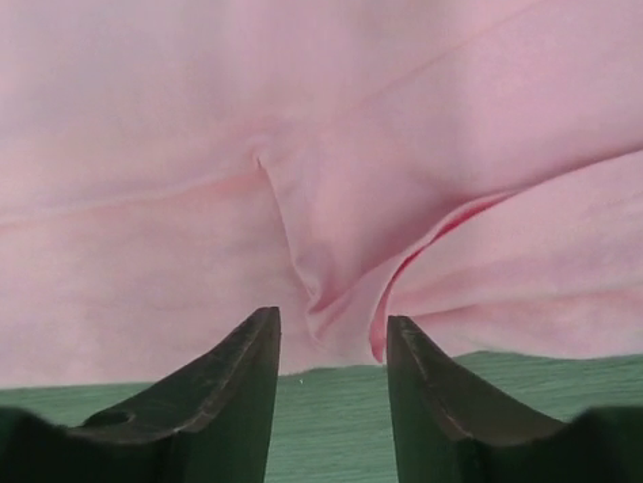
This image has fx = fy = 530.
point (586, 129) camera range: 205 mm.
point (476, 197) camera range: 211 mm.
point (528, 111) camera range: 205 mm.
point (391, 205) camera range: 213 mm.
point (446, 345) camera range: 220 mm.
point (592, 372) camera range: 218 mm.
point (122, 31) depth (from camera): 208 mm.
